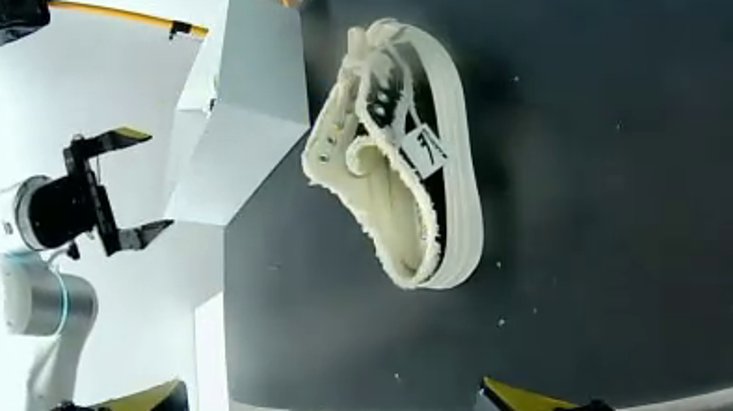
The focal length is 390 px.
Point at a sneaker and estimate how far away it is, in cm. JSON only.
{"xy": [399, 164], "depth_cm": 25.5}
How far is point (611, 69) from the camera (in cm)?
19.0
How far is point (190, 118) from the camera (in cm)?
84.6
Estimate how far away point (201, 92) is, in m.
0.788
